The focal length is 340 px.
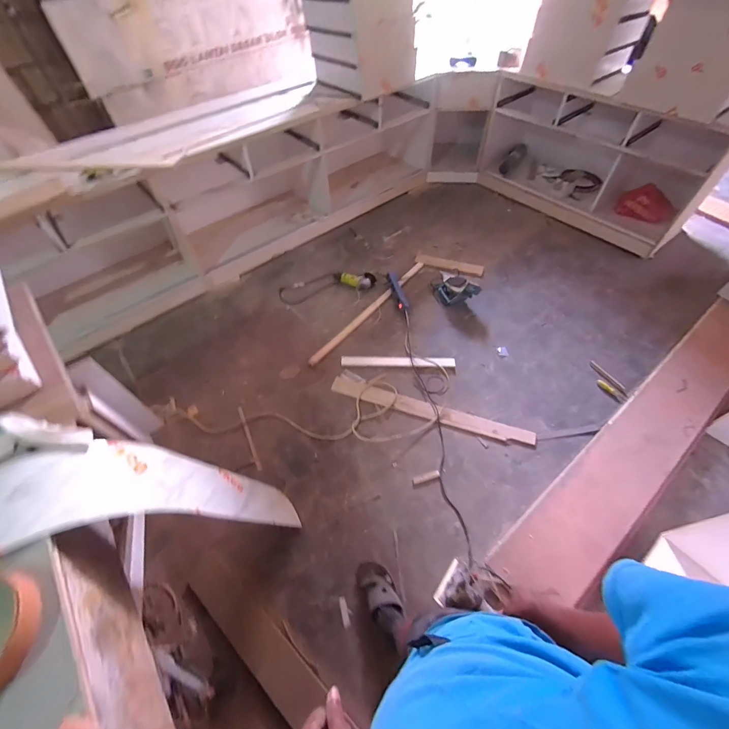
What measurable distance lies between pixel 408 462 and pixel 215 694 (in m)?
1.024

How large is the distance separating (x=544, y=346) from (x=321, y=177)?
6.323ft

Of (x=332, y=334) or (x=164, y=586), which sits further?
(x=332, y=334)

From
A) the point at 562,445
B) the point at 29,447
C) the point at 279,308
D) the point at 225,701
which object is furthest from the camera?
the point at 279,308

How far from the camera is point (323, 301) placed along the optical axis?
2230 mm

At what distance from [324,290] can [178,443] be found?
126.2 centimetres

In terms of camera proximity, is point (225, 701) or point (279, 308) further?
point (279, 308)

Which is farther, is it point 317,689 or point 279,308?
point 279,308

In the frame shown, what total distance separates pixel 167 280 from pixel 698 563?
309.4cm

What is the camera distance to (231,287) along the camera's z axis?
2357mm

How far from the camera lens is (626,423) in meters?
1.576

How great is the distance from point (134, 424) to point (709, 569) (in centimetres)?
224.4

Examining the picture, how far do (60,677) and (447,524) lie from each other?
119.2 centimetres

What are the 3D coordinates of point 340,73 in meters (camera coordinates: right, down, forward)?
(-0.161, -1.942, 2.279)

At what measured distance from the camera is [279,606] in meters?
1.251

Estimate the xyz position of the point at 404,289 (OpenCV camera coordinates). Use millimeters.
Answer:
(259, -481, 2190)

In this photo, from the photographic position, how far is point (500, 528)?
137.6cm

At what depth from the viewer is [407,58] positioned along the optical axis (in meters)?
2.193

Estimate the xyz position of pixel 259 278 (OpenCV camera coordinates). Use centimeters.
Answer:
(-73.8, -60.2, 240.2)

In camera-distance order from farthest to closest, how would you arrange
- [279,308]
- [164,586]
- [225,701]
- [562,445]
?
[279,308] > [562,445] > [164,586] > [225,701]

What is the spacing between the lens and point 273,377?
1854 mm

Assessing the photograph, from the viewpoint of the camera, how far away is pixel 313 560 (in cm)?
130.7

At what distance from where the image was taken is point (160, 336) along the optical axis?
214.6 cm
